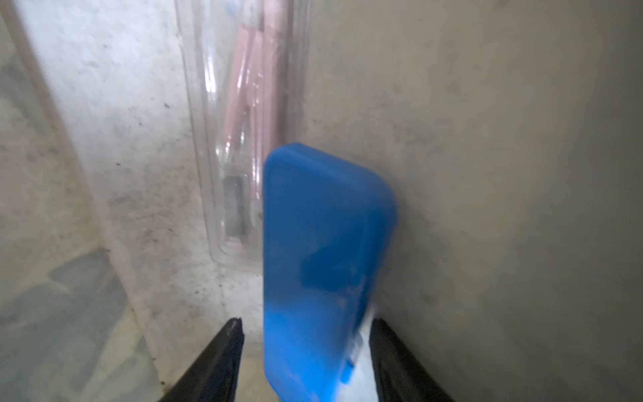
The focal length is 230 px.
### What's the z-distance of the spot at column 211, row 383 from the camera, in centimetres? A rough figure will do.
7

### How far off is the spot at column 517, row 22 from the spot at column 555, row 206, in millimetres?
41

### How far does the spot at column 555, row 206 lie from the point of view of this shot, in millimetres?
54

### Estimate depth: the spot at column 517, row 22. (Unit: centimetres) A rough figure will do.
5

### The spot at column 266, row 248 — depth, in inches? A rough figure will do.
4

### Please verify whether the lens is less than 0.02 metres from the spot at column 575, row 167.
No

